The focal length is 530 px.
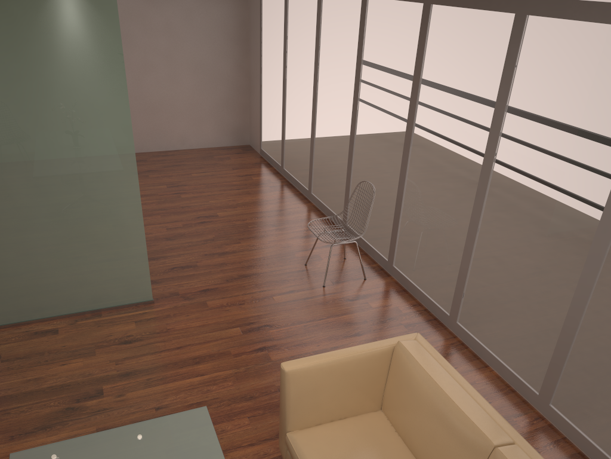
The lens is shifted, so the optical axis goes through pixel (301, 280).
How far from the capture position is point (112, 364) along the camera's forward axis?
390 centimetres

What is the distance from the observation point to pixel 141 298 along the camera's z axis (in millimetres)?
4578

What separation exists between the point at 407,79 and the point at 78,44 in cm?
257

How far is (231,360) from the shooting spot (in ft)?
13.1

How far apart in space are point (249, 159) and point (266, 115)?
2.42 feet

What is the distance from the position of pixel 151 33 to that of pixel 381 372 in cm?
671

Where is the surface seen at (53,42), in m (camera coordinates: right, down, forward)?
(-1.62, -1.55, 3.44)

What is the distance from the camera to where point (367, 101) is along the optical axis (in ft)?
16.8

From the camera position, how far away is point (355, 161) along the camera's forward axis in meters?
5.53

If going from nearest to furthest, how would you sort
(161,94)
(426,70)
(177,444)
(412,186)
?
(177,444)
(426,70)
(412,186)
(161,94)

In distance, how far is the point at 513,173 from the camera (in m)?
3.51

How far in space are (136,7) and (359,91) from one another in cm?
408

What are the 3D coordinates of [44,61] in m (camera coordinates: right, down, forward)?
(-1.69, -1.44, 3.47)

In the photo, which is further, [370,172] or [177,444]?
[370,172]

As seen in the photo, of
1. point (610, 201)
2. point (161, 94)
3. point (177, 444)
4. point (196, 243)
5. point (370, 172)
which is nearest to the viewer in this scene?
point (177, 444)

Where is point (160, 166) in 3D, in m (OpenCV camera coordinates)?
(-2.10, -1.69, 7.81)

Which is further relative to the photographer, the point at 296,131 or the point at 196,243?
the point at 296,131

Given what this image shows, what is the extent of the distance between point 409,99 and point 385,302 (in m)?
1.77

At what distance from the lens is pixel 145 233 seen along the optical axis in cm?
584

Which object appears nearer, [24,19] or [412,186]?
[24,19]

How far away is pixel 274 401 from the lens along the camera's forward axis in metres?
3.63

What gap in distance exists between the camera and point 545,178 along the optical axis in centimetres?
328

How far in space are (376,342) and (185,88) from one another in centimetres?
655
